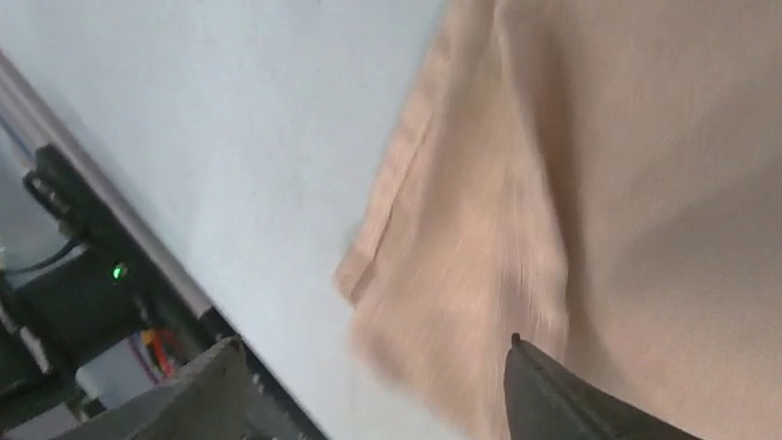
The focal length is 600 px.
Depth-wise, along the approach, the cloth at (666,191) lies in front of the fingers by 14 millimeters.
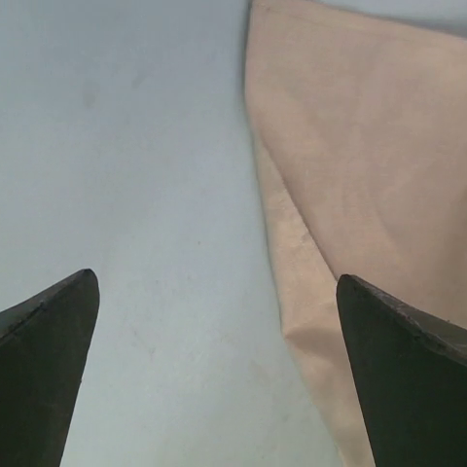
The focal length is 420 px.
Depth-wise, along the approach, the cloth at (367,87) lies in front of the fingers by 202 millimeters.
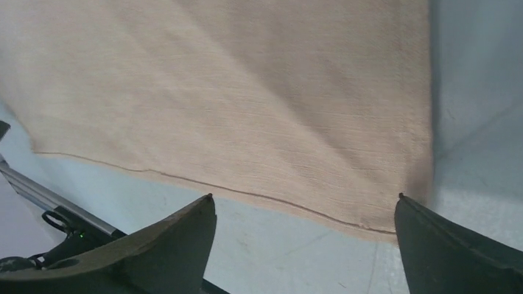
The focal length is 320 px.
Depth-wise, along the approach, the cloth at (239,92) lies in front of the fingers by 64 millimeters.
